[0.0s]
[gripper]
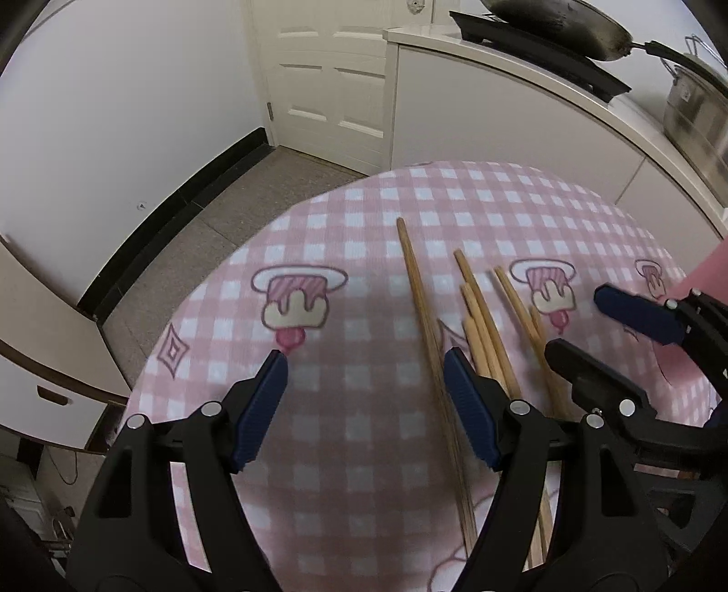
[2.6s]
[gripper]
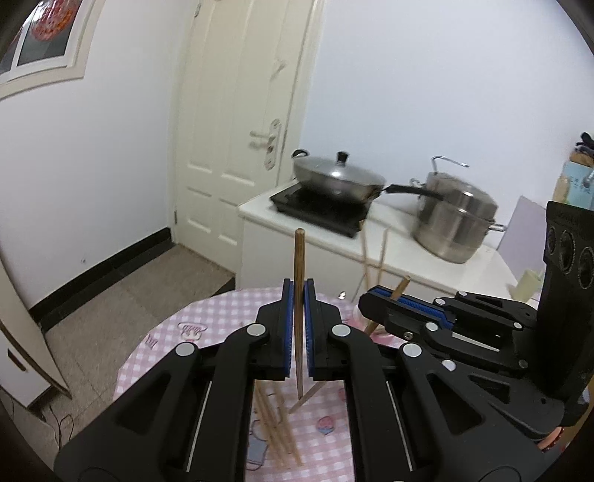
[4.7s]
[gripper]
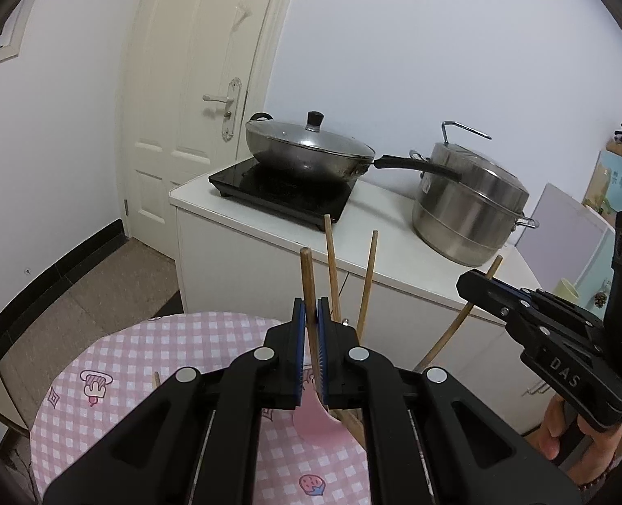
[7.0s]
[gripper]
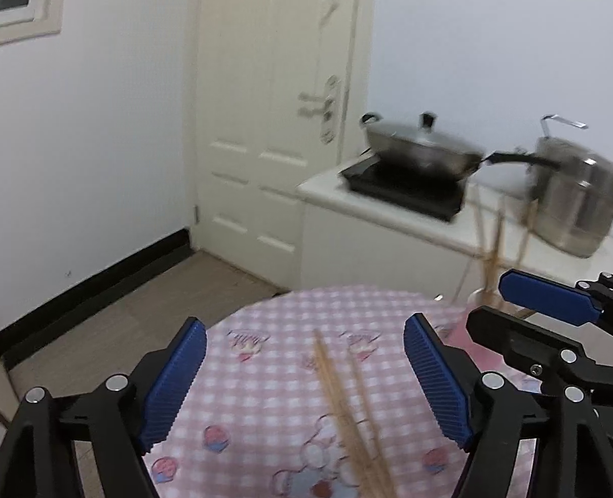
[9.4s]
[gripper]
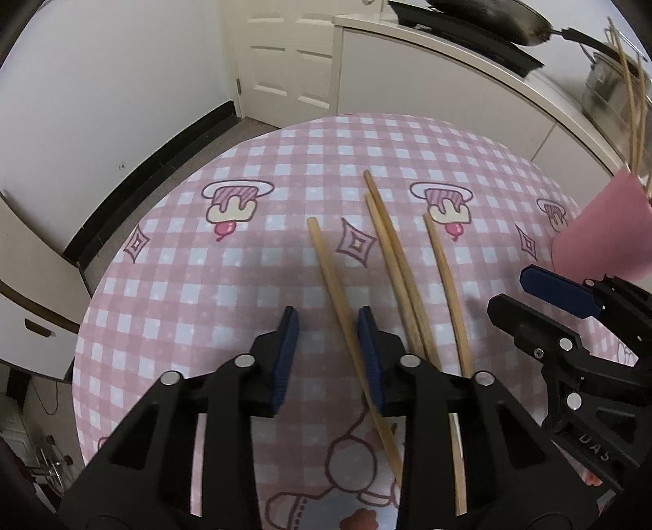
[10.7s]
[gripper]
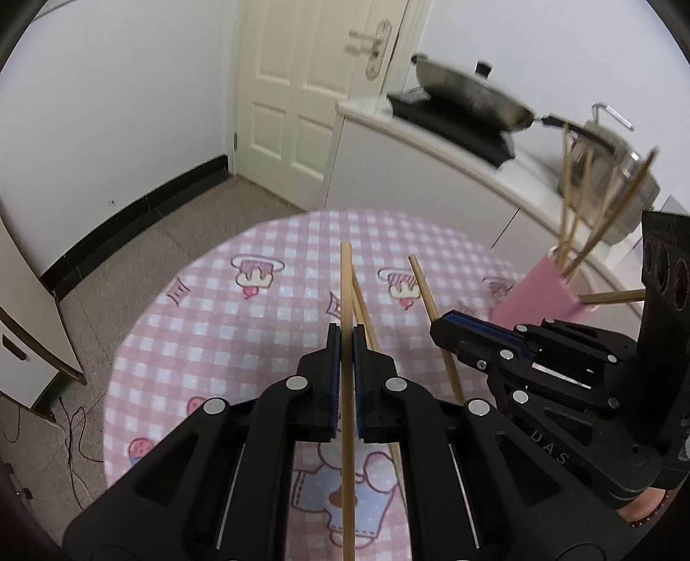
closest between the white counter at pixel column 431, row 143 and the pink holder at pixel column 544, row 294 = the pink holder
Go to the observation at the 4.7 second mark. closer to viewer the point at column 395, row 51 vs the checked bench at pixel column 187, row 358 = the checked bench at pixel column 187, row 358
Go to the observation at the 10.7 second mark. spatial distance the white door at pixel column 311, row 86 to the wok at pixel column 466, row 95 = 794 mm
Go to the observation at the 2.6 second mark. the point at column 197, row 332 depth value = 352 mm
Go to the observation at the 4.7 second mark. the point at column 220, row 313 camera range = 360 mm
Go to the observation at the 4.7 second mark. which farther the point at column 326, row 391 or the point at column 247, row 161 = the point at column 247, row 161
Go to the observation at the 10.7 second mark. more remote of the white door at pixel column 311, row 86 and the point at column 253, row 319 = the white door at pixel column 311, row 86
